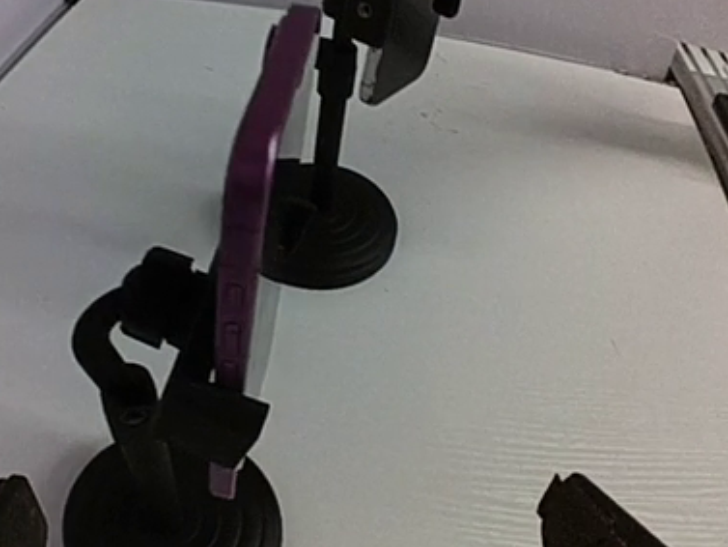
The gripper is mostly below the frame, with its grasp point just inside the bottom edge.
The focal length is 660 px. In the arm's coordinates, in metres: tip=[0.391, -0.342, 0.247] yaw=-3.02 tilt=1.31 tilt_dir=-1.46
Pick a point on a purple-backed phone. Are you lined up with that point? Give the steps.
Purple-backed phone: pixel (259, 196)
Where the gripper would land if lowered straight down: below the image
Gap right in the image ≈ -0.006 m
Gap up in the image ≈ 0.066 m
Image right, in the arm's axes = (cos(yaw), sin(yaw)) = (cos(-3.02), sin(-3.02)) = (-0.993, -0.121)
Image up, in the arm's axes = (-sin(yaw), cos(yaw)) = (0.121, -0.993)
Move = gap right * image right + gap up * image up = -0.006 * (-0.993, -0.121) + 0.066 * (0.121, -0.993) = (0.014, -0.065) m
Target = tip + move = (0.391, -0.342) + (0.014, -0.065) = (0.405, -0.407) m
Length of the move = sqrt(0.014^2 + (-0.065)^2) = 0.066 m
Lined up (within 0.02 m)? 0.066 >= 0.02, so no
